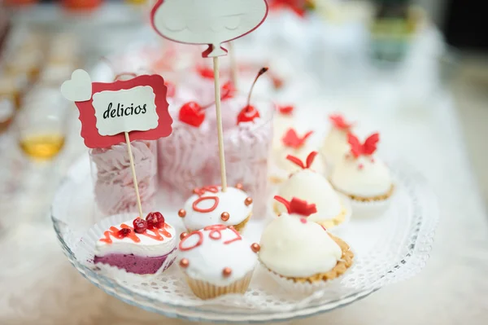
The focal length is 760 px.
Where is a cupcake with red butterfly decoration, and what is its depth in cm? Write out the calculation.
Location: (302, 249)
Endpoints: (275, 196), (330, 283)
Span in the image = √((330 - 275)² + (283 - 196)²) = 103 px
Physical span ≈ 6.8 cm
Distance = focal length · physical span / span in the image = 760 · 6.8 / 103 = 50.2 cm
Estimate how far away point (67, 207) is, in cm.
60.3
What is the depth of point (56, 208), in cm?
59.3
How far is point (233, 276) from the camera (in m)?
0.492
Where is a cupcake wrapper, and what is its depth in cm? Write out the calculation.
Location: (304, 285)
Endpoints: (267, 273), (340, 287)
Span in the image = √((340 - 267)² + (287 - 273)²) = 74 px
Physical span ≈ 4.9 cm
Distance = focal length · physical span / span in the image = 760 · 4.9 / 74 = 50.3 cm
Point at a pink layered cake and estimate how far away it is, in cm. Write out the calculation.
Location: (138, 245)
Endpoints: (95, 252), (176, 239)
Span in the image = √((176 - 95)² + (252 - 239)²) = 82 px
Physical span ≈ 5.5 cm
Distance = focal length · physical span / span in the image = 760 · 5.5 / 82 = 51.0 cm
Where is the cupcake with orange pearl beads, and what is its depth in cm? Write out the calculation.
Location: (217, 261)
Endpoints: (179, 252), (254, 268)
Span in the image = √((254 - 179)² + (268 - 252)²) = 77 px
Physical span ≈ 5.0 cm
Distance = focal length · physical span / span in the image = 760 · 5.0 / 77 = 49.4 cm
